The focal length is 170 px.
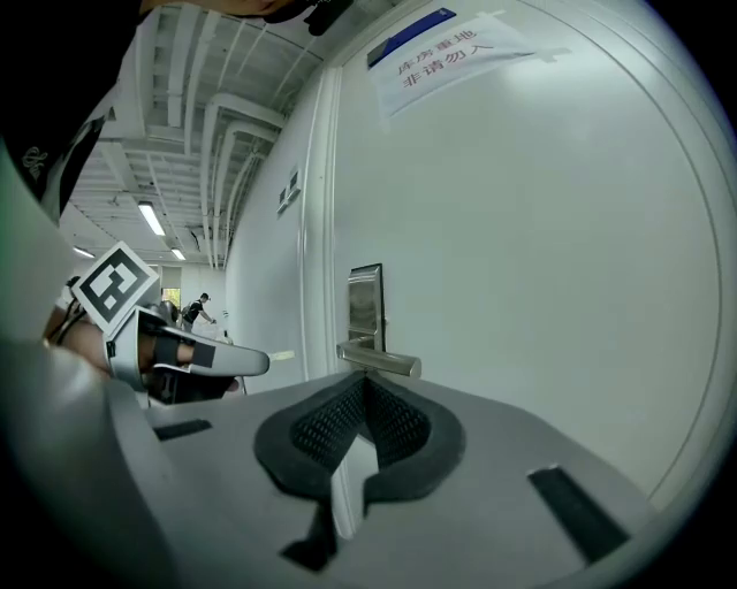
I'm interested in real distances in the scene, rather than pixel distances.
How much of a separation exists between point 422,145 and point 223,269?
525.5cm

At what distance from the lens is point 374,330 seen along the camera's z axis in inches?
10.15

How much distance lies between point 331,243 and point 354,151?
0.691 ft

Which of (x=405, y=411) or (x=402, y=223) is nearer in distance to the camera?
(x=405, y=411)

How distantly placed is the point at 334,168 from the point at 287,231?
0.284m

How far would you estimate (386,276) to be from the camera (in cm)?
25.8

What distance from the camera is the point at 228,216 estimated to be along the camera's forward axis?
5.853 ft

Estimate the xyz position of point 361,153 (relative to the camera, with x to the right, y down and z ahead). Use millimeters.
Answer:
(-16, -277, 302)

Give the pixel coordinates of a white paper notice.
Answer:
[443,47]

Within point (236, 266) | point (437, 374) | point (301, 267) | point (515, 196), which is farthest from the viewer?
point (236, 266)

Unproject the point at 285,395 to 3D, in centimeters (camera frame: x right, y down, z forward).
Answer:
(-4.1, 5.2, 7.2)

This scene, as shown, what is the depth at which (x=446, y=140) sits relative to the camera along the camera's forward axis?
0.602ft

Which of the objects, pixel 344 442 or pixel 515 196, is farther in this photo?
pixel 515 196

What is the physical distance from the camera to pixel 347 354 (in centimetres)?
21.6

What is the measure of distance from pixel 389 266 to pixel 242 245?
176.3 cm

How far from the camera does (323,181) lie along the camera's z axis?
1.252ft

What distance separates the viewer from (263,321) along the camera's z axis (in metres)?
0.778

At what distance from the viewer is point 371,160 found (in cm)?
28.2
